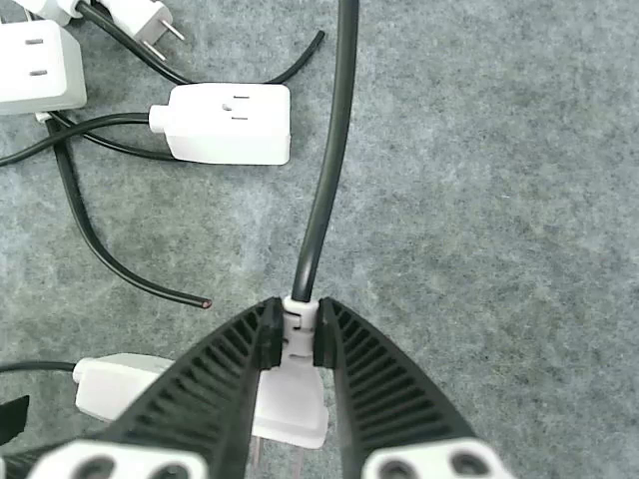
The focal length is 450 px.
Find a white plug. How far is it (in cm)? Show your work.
Pixel: (41, 55)
Opposite edges: (35, 21), (44, 110)
Apparent size = sqrt((44 - 35)**2 + (110 - 21)**2) = 89 px
Real size ~ 3.4 cm
Depth = focal length * real size / apparent size = 450 * 3.4 / 89 = 17.2 cm
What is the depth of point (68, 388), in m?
0.189
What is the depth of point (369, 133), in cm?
20.7
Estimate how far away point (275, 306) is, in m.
0.126
